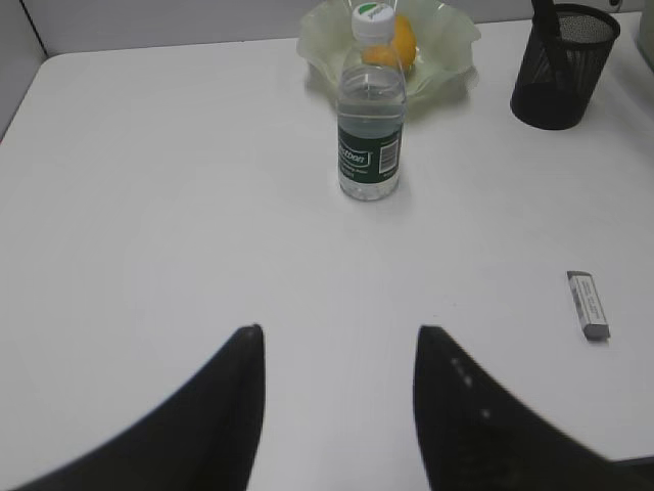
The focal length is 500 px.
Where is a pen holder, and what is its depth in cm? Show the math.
Position in the image: (562, 67)
Opposite edges: (526, 50), (596, 81)
Span in pixels = √((596 − 526)² + (81 − 50)²) = 77 px
Physical span ≈ 7.5 cm
Depth = focal length × physical span ÷ span in pixels = 500 × 7.5 ÷ 77 = 48.7 cm
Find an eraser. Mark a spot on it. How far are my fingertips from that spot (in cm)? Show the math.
Where the fingertips would meet: pixel (338, 376), depth ≈ 12.0 cm
Eraser: pixel (582, 285), depth ≈ 40.3 cm
Forward = object depth − fingertip depth = 40.3 − 12.0 = 28.3 cm
Right of the fingertips ≈ 20.1 cm
Down from the fingertips ≈ 1.0 cm
Distance = √(forward² + right² + down²) = √(28.3² + 20.1² + 1.0²) = 34.7 cm
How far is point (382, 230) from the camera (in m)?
0.456
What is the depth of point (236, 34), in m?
0.680
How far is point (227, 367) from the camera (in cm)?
9.5
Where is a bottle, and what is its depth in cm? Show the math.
Position in the image: (371, 86)
Opposite edges: (337, 101), (405, 101)
Span in pixels = 405 − 337 = 68 px
Physical span ≈ 5.5 cm
Depth = focal length × physical span ÷ span in pixels = 500 × 5.5 ÷ 68 = 40.4 cm
